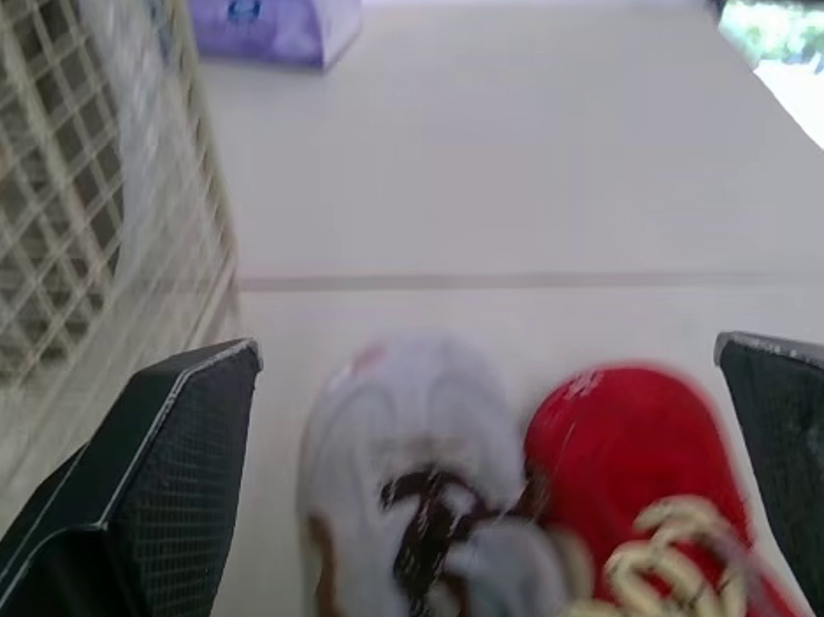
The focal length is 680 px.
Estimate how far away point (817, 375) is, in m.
0.076
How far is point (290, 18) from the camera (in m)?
0.459
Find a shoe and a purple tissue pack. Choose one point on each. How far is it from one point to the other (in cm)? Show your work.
Shoe: pixel (454, 501), depth ≈ 17.4 cm
Purple tissue pack: pixel (267, 0), depth ≈ 45.2 cm
Difference across the image ≈ 29.1 cm
Depth difference = 45.2 - 17.4 = 27.8 cm
Distance = √(difference across the image² + depth difference²) = √(29.1² + 27.8²) = 40.2 cm
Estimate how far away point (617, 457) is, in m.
0.200
